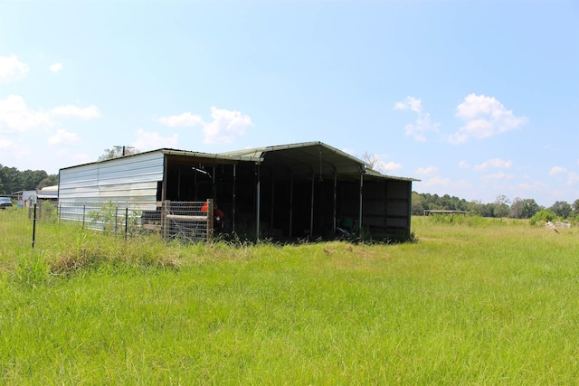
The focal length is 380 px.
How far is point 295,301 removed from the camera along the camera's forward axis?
5.12m

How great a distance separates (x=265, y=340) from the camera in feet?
12.0

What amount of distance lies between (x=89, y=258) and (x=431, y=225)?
2495 cm

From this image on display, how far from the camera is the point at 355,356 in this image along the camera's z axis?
3.31m

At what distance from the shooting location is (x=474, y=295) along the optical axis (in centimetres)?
573

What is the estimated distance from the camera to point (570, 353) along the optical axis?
12.0 feet

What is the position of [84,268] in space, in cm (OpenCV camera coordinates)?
(-334, 123, 614)

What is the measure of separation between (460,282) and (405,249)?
19.4 ft

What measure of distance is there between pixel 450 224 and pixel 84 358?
2827cm

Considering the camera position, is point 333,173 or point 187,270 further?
point 333,173

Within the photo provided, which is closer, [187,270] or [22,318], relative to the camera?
[22,318]

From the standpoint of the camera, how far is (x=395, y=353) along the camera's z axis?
3414 mm

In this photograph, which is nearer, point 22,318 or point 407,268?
point 22,318

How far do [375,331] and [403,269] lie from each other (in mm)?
4353

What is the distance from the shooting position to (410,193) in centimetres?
1711

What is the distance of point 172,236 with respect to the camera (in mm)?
9672

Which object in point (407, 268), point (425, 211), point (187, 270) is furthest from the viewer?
point (425, 211)

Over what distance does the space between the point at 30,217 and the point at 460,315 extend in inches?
703

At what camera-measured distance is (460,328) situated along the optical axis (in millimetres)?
4172

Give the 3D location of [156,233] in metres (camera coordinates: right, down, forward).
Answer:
(-3.38, 1.03, 9.54)

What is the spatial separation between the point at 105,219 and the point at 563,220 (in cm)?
3752

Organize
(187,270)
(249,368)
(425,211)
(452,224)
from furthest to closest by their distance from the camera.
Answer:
1. (425,211)
2. (452,224)
3. (187,270)
4. (249,368)

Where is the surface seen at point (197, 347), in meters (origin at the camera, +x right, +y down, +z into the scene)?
(-0.84, 1.42, 3.46)
